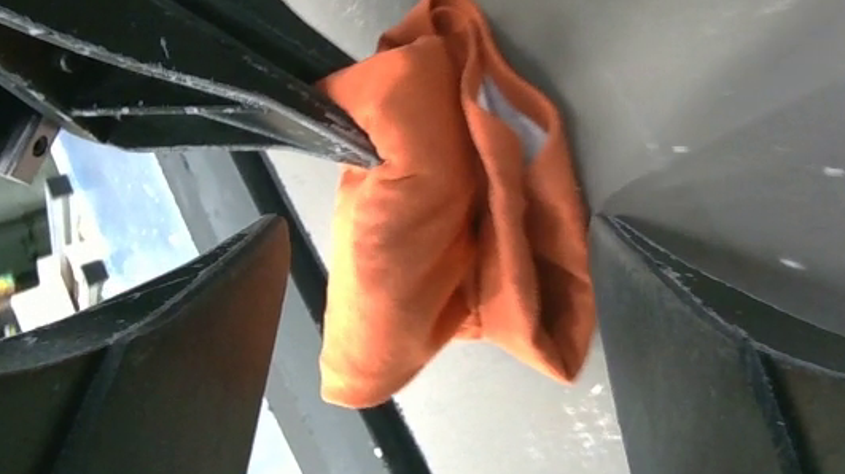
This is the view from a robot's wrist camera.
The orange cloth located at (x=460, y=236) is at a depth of 160 millimeters.
